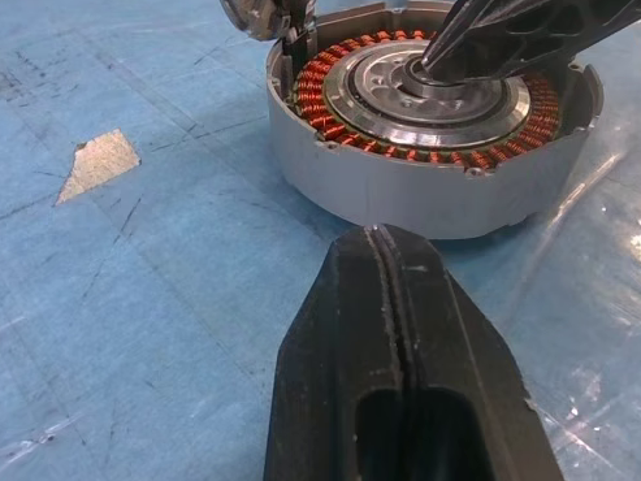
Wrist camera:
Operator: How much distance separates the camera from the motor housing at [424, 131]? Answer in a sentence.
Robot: Along the camera's viewing axis, the motor housing at [424, 131] is 13.3 centimetres out.
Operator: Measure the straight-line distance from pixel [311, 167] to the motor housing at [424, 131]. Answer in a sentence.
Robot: Pixel [311, 167] and the motor housing at [424, 131] sit about 3.1 centimetres from each other.
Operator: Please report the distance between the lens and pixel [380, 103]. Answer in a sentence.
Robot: In camera coordinates, pixel [380, 103] has a depth of 14.0 centimetres.
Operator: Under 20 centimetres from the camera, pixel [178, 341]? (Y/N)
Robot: Y
